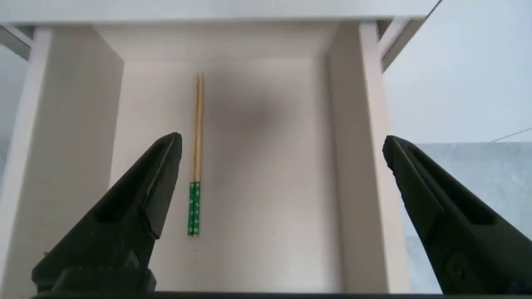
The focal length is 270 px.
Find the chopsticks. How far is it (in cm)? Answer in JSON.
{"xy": [197, 158], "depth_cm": 39.5}
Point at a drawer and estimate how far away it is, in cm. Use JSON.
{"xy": [357, 166], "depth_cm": 30.2}
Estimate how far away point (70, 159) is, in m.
0.300
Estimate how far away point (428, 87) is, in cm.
36.2
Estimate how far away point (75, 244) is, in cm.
7.1
